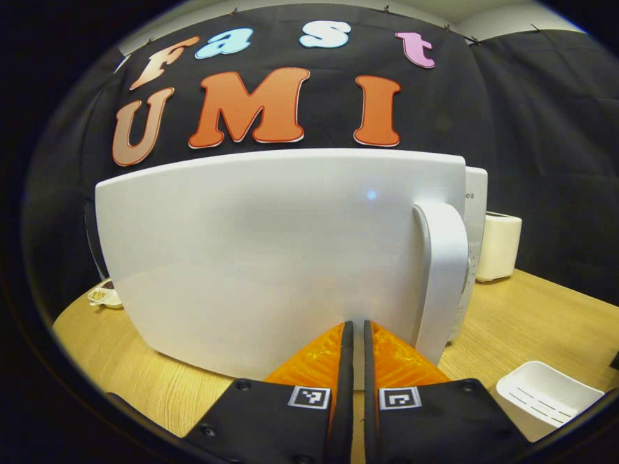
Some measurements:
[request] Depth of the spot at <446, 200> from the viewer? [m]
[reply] roughly 0.121 m
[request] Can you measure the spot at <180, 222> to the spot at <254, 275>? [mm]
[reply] roughly 72 mm
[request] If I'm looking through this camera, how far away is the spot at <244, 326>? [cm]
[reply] roughly 16.1 cm
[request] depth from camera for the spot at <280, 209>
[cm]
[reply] roughly 13.7 cm
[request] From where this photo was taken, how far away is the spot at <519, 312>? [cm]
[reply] roughly 23.5 cm
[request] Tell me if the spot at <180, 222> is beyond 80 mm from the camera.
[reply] yes
